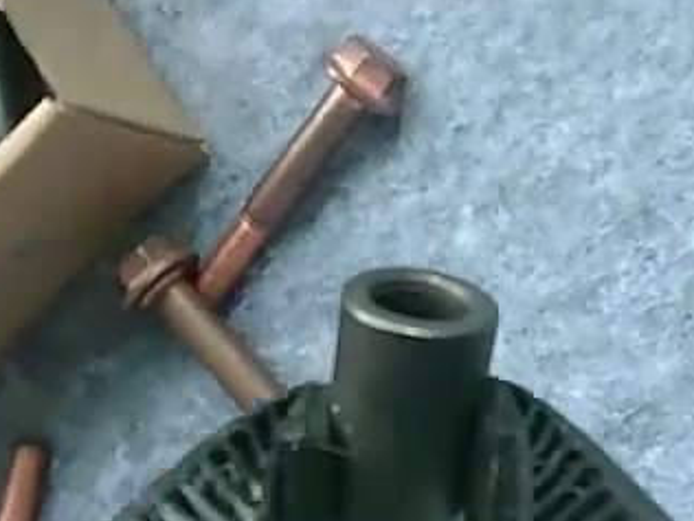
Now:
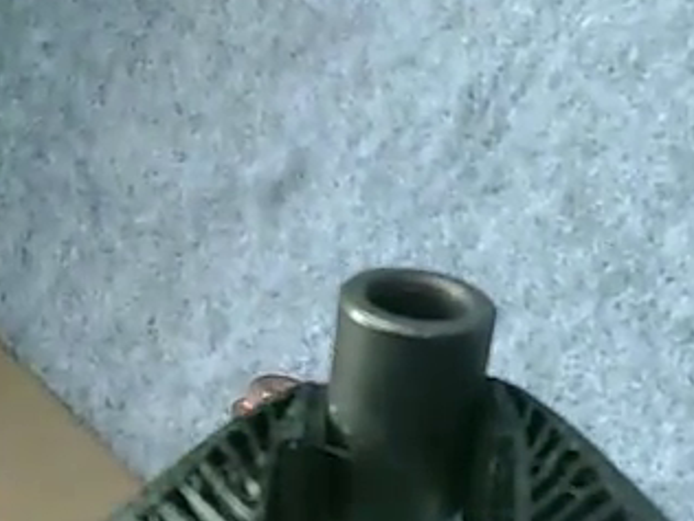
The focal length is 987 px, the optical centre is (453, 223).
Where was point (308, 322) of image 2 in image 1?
[419, 2]
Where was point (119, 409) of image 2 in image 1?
[172, 19]
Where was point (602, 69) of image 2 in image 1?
out of view
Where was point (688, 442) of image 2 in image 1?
out of view
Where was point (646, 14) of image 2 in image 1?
out of view
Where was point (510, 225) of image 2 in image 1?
out of view
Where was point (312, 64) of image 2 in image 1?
out of view
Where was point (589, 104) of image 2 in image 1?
out of view
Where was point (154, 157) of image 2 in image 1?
out of view
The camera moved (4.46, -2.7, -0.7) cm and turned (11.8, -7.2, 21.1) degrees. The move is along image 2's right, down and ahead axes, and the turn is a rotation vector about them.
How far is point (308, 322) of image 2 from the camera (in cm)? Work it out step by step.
In image 1: (419, 2)
Lens distortion: small
Corrected for the turn = (419, 2) rotated by (-11.8, 7.2, -21.1) degrees = (501, 209)
Shift in x = 501 - 308 = 193 px
Pixels from centre = 501 - 453 = 48 px
Depth = (focal length × move right - pixels from centre × move ahead) / shift = (987 × 4.46 - 48 × (-0.7)) / 193 = (4402.02 - (-33.6)) / 193 = 4435.62 / 193 = 23.0 cm
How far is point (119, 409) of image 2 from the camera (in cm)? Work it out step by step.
In image 1: (172, 19)
Lens distortion: small
Corrected for the turn = (172, 19) rotated by (-11.8, 7.2, -21.1) degrees = (287, 311)
Shift in x = 287 - 119 = 168 px
Pixels from centre = 287 - 453 = -166 px
Depth = (focal length × move right - pixels from centre × move ahead) / shift = (987 × 4.46 - (-166) × (-0.7)) / 168 = (4402.02 - 116.2) / 168 = 4285.82 / 168 = 25.5 cm
